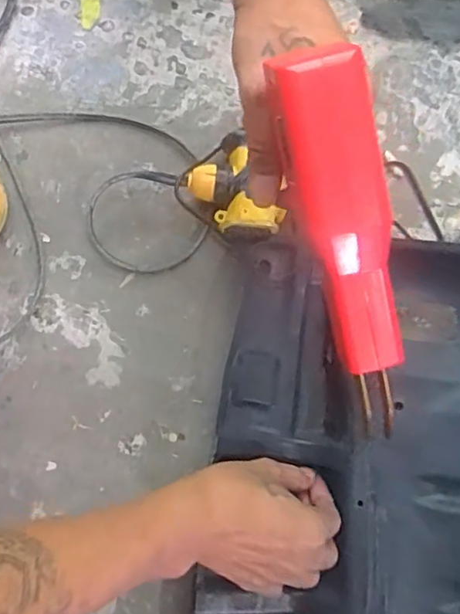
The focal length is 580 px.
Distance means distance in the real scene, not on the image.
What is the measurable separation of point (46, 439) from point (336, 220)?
329 millimetres

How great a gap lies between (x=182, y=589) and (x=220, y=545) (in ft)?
0.412

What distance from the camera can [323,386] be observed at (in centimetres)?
49.5

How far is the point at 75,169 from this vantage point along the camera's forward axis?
1.698 ft

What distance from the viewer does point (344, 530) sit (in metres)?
0.463

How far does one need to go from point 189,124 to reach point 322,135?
11.21 inches

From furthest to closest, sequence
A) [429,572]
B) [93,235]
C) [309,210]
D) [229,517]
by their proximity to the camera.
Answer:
[93,235]
[429,572]
[229,517]
[309,210]

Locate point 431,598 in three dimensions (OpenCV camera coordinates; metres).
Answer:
(0.143, 0.206, 0.454)

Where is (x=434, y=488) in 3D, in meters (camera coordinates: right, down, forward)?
(0.150, 0.131, 0.460)

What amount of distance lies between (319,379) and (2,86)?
39.1 centimetres

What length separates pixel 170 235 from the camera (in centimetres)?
51.5

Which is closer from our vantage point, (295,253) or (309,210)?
(309,210)

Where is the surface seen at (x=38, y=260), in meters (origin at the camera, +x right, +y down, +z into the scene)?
(-0.169, -0.042, 0.505)

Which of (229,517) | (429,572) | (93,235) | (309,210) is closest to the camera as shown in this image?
(309,210)

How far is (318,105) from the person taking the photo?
0.869 feet

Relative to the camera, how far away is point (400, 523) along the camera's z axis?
1.501 ft

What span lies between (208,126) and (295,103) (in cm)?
27.6

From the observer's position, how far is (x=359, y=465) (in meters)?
0.463

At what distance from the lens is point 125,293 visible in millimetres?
507

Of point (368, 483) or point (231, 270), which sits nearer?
point (368, 483)

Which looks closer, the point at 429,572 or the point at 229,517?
the point at 229,517

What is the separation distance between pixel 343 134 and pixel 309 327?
0.249 meters

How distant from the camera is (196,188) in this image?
19.23 inches
